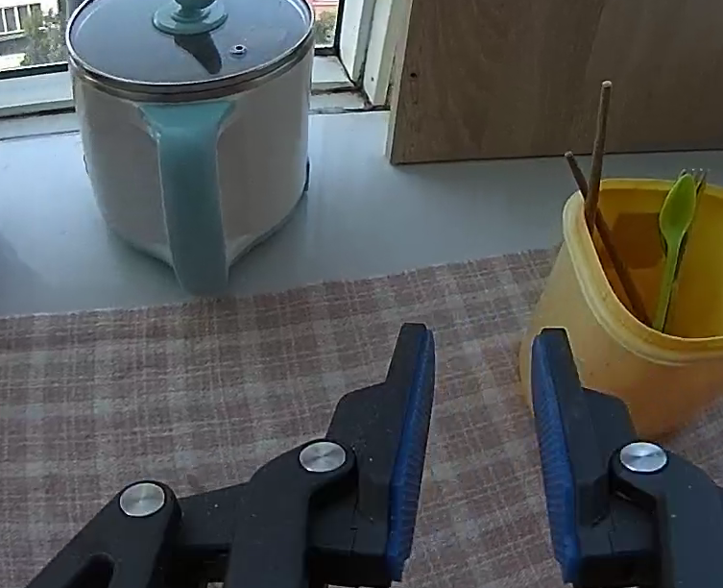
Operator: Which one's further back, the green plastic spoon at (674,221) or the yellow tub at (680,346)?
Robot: The green plastic spoon.
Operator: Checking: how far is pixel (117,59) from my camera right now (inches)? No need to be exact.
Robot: 12 in.
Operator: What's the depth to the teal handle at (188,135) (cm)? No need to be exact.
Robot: 29 cm.
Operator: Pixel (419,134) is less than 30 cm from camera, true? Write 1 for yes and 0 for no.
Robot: 0
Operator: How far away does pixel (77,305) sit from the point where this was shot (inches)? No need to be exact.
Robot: 15 in.
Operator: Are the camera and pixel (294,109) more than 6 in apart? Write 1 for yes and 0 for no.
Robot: 1
